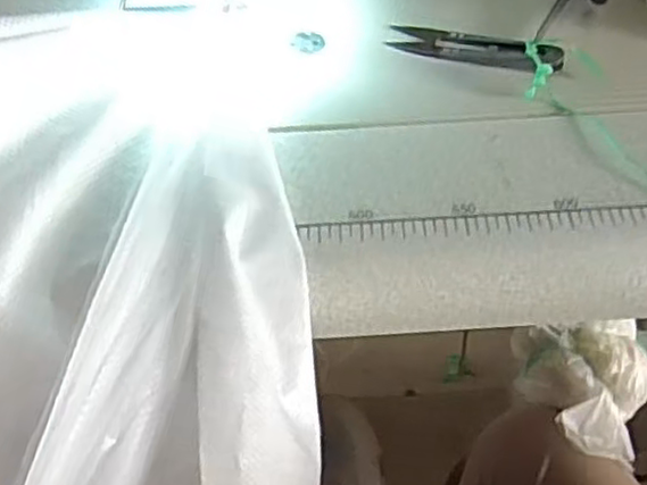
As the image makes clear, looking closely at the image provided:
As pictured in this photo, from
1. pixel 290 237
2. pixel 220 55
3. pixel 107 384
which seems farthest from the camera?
pixel 220 55

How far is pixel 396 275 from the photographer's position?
36.5 centimetres

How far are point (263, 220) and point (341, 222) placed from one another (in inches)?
1.50

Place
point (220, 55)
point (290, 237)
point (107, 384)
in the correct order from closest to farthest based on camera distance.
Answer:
point (107, 384) → point (290, 237) → point (220, 55)

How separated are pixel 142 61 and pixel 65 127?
2.26 inches

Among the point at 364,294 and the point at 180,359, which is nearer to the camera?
the point at 180,359

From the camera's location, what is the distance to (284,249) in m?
0.363

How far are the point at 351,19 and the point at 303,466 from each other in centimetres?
26.9

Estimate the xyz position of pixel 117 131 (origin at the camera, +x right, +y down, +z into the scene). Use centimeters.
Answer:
(-10.1, -5.5, 39.9)

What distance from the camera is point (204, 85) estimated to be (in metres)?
0.426

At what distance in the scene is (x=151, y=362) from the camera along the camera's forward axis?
326 millimetres

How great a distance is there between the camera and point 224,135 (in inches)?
15.88

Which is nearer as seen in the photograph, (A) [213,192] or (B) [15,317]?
(B) [15,317]

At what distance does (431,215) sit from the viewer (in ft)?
1.241

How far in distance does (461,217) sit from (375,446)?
55.6 cm

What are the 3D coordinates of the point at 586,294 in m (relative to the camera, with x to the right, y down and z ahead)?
(0.123, 0.024, 0.366)

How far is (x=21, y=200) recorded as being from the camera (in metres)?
0.363

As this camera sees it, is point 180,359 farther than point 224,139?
No

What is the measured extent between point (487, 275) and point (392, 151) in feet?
0.274

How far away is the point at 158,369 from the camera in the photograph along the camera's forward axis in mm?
326

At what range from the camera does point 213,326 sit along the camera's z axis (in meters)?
0.330

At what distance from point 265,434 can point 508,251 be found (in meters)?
0.139

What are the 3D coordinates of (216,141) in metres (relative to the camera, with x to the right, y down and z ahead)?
(-0.053, -0.050, 0.399)
